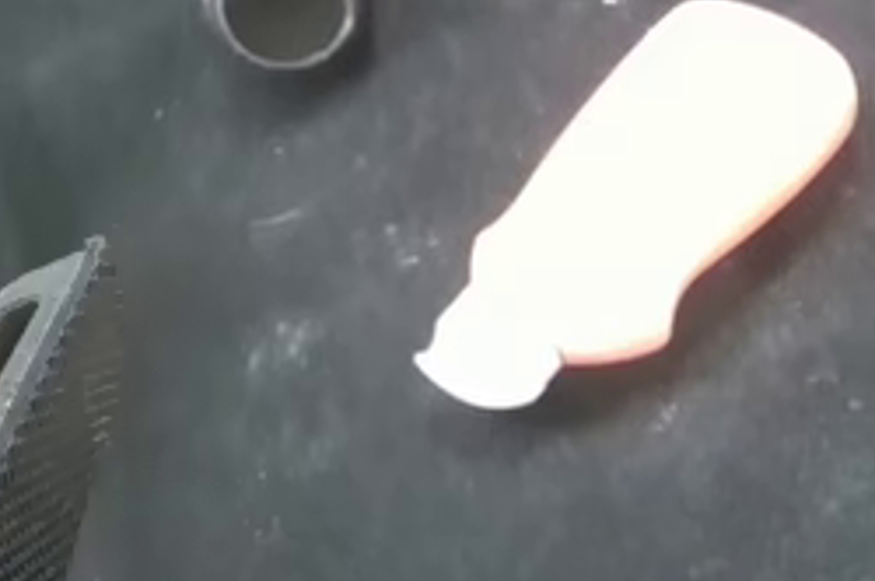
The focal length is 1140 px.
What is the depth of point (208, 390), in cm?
30.8
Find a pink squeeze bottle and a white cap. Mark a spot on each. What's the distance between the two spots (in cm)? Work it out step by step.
Pink squeeze bottle: pixel (712, 127), depth ~ 26.4 cm
White cap: pixel (484, 358), depth ~ 25.8 cm
Offset across the image ~ 7.5 cm
Depth offset = 26.4 - 25.8 = 0.6 cm
Straight-line distance = sqrt(offset across the image**2 + depth offset**2) = sqrt(7.5**2 + 0.6**2) = 7.5 cm
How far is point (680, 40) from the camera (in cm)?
28.0
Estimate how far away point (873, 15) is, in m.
0.294
